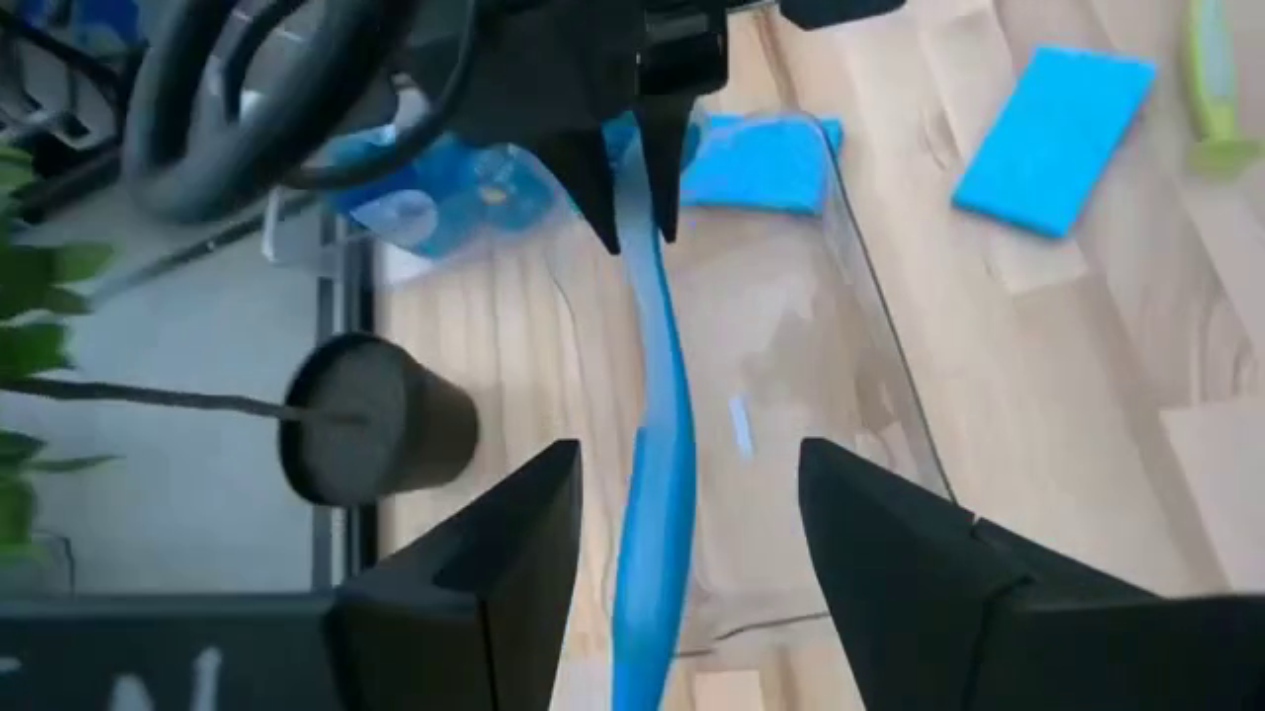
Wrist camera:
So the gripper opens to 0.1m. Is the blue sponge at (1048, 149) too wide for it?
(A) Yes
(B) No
(B)
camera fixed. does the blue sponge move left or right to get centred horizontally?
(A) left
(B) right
(A)
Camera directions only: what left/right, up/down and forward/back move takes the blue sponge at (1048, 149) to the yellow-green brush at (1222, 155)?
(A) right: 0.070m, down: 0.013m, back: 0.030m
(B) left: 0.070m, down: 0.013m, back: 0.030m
(A)
